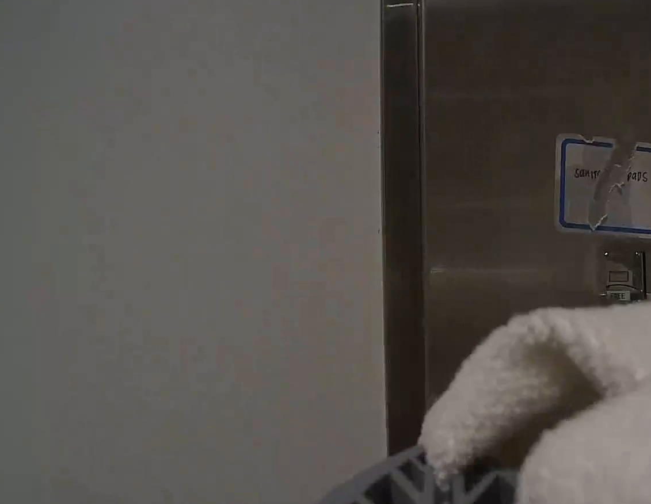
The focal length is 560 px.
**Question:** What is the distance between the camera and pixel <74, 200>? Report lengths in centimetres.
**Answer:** Somewhere near 37.2 centimetres.

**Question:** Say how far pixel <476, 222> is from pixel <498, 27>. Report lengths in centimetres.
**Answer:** Around 11.7 centimetres.

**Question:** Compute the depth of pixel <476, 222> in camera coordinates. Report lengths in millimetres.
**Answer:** Estimated at 311 millimetres.

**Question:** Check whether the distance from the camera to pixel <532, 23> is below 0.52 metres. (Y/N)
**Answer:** Y

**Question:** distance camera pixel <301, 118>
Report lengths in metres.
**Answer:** About 0.368 metres.

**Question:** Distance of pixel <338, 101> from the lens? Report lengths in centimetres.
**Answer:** 36.8 centimetres from the camera.

